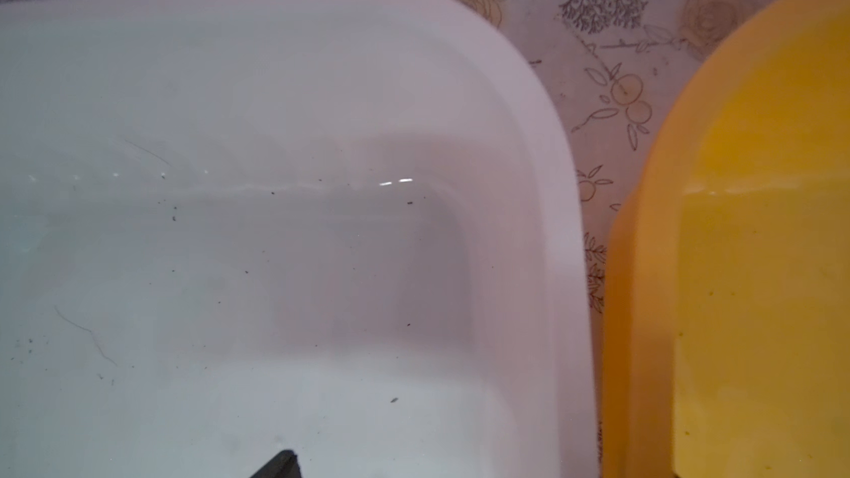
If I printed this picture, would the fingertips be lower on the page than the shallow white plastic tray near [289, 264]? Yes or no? Yes
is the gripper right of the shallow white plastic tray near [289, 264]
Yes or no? Yes
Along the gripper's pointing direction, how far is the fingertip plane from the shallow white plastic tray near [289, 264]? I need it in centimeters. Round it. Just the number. 6
